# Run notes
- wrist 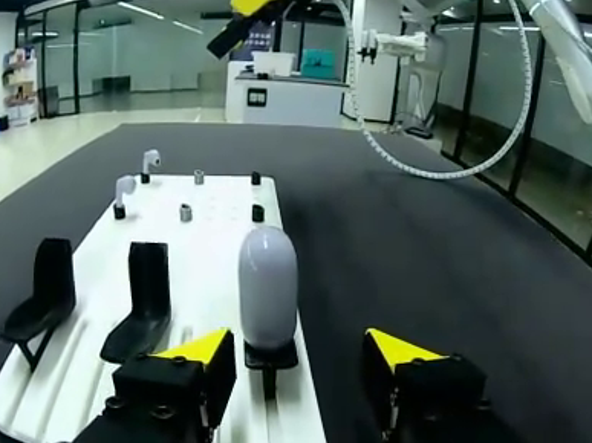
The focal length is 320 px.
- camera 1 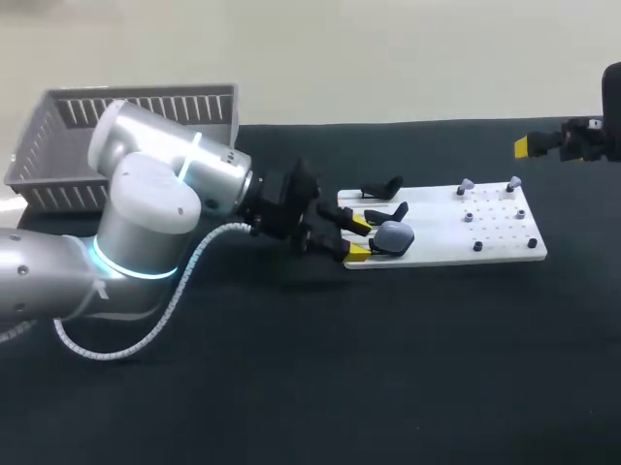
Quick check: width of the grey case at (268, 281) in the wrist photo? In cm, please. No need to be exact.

2cm.

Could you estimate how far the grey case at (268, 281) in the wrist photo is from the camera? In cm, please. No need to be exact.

11cm.

